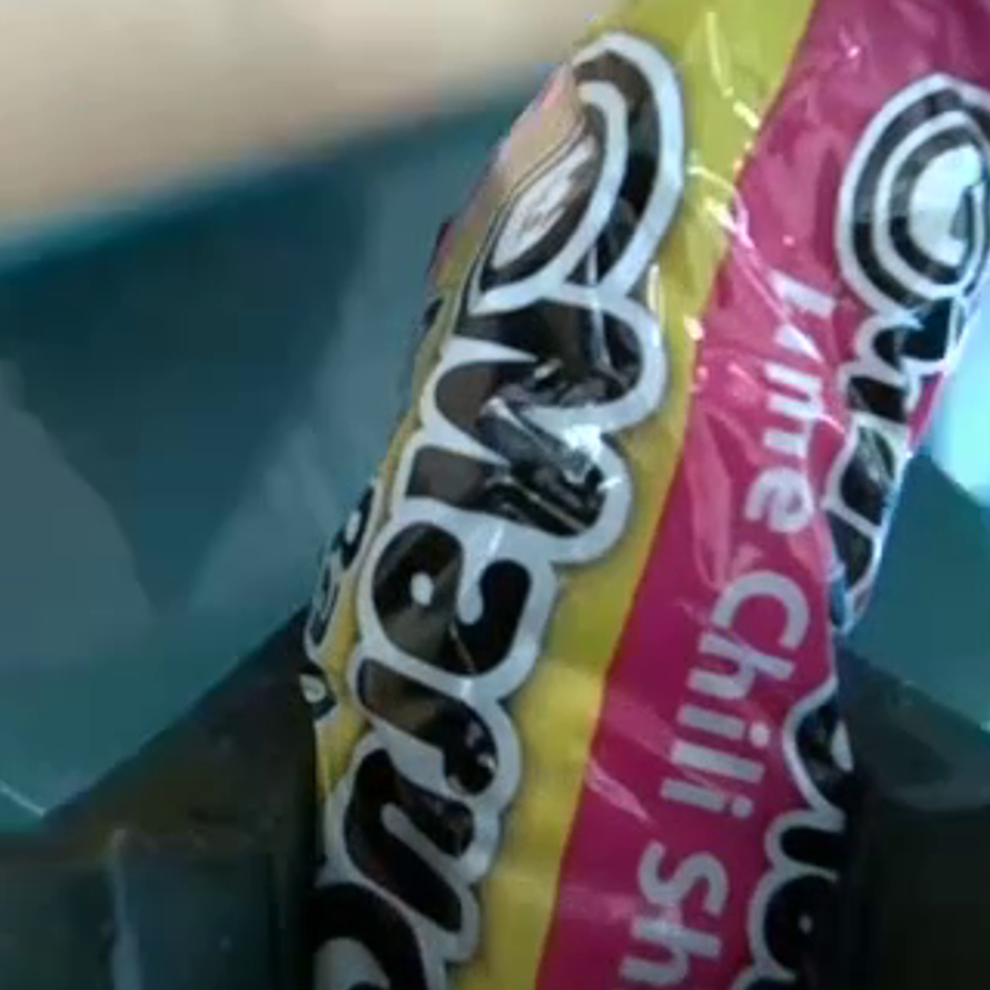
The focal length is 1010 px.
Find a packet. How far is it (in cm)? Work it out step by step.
Position in the image: (719, 252)
Endpoints: (415, 394), (886, 524)
Size in pixels = √((886 − 415)² + (524 − 394)²) = 489 px
True size ≈ 3.6 cm
Distance from the camera = focal length × true size ÷ size in pixels = 1010 × 3.6 ÷ 489 = 7.4 cm
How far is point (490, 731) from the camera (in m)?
0.068
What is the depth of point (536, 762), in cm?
6.7
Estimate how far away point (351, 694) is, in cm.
7.3
